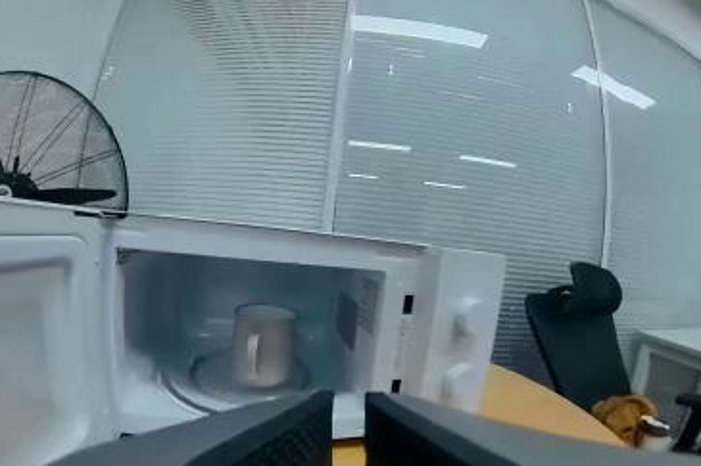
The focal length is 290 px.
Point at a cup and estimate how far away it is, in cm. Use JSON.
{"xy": [260, 326], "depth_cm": 33.7}
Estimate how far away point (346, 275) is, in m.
0.467
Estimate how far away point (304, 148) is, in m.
0.940
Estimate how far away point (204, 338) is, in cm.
49.1
